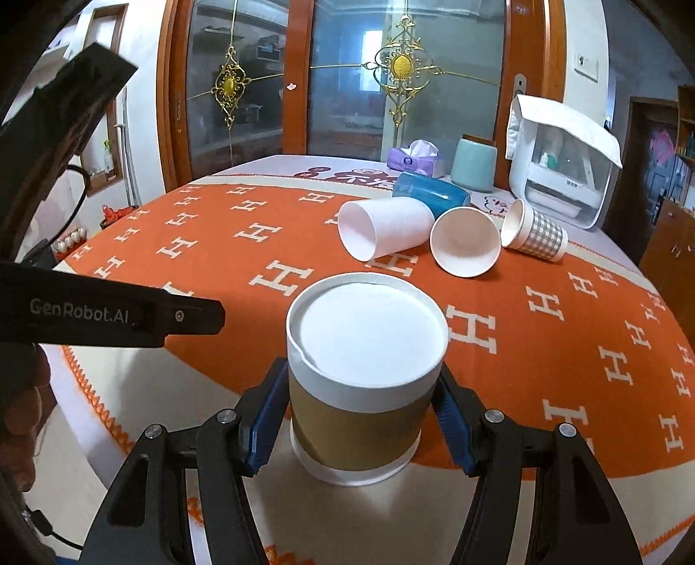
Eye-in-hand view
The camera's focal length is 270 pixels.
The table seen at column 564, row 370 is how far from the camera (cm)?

About 17.1cm.

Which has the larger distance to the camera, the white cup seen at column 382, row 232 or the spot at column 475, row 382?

The white cup seen at column 382, row 232.

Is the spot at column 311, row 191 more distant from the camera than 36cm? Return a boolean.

True

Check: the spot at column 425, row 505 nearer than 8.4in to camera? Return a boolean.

True

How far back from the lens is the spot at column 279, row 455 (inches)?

About 4.8in.

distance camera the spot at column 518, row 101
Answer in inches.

About 16.3in.

